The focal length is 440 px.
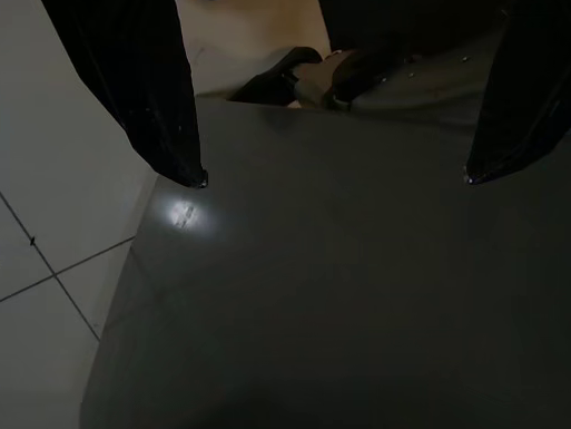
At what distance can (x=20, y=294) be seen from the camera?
62.0 centimetres

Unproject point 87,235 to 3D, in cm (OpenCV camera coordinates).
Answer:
(-28.5, 3.1, 64.3)

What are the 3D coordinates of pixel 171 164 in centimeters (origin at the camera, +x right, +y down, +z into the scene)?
(-2.6, -1.1, 10.2)

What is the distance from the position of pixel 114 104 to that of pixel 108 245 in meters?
0.627

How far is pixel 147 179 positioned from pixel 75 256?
15.1 cm

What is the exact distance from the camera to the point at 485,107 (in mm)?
104

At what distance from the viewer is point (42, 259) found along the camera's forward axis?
0.623 meters

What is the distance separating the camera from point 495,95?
0.097m

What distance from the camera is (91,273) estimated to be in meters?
0.661

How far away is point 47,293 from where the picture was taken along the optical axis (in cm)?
63.7

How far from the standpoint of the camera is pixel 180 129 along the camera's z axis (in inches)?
3.85

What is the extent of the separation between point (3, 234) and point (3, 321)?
0.418 ft

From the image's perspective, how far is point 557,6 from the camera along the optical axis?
74 mm

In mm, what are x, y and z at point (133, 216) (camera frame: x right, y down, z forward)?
(-227, 4, 667)

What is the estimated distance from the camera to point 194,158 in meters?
0.112
